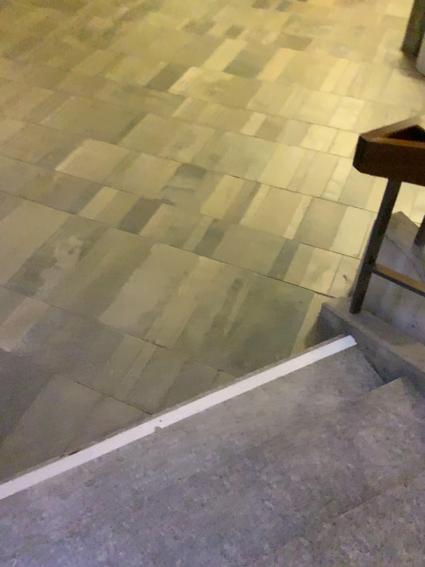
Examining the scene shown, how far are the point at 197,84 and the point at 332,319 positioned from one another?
2400mm

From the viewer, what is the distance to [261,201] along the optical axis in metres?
2.79

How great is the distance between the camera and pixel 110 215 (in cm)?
274

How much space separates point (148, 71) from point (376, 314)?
2877mm

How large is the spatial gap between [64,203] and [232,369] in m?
1.49

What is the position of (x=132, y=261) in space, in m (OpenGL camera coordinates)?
(-0.42, 0.09, -2.50)

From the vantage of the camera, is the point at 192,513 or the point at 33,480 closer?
the point at 192,513

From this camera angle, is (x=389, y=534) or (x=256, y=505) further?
(x=256, y=505)

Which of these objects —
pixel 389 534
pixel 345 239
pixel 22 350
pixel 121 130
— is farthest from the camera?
pixel 121 130

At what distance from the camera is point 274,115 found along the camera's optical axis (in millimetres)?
3400

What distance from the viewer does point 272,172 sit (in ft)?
9.73

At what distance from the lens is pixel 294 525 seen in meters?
1.35

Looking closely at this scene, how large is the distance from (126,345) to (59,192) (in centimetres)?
123

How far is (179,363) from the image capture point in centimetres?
209

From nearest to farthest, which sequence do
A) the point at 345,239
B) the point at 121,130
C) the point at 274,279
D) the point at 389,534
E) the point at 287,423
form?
1. the point at 389,534
2. the point at 287,423
3. the point at 274,279
4. the point at 345,239
5. the point at 121,130

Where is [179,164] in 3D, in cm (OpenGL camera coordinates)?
(-21, 74, -305)

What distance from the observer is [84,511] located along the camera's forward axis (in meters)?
1.54

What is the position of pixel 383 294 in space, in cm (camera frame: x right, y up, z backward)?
(75, -7, -204)

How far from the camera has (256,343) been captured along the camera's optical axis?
2.15 metres

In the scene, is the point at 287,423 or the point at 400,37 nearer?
the point at 287,423

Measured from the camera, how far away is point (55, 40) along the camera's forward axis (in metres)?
4.30

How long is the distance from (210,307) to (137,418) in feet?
2.11

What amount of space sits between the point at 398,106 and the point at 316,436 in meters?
2.77
